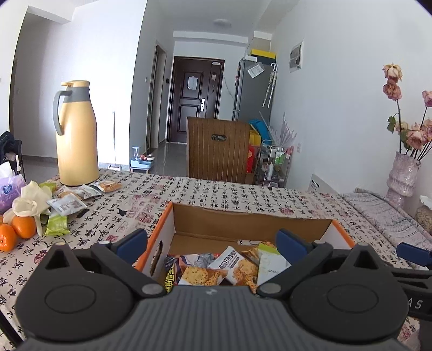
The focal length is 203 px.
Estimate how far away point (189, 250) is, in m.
0.341
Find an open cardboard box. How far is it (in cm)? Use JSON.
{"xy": [251, 219], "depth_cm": 35.6}
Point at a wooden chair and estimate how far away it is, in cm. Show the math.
Location: (218, 151)
Edge pixels: (186, 147), (248, 153)
Span in the image = sqrt((248 - 186)**2 + (153 - 147)**2) = 62 px
Real span ~ 37.6 cm
Distance from the camera = focal length * real span / span in the image = 203 * 37.6 / 62 = 123.1 cm
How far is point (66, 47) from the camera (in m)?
1.952
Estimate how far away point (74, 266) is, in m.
0.063
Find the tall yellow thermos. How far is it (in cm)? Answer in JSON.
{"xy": [77, 134], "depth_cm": 46.2}
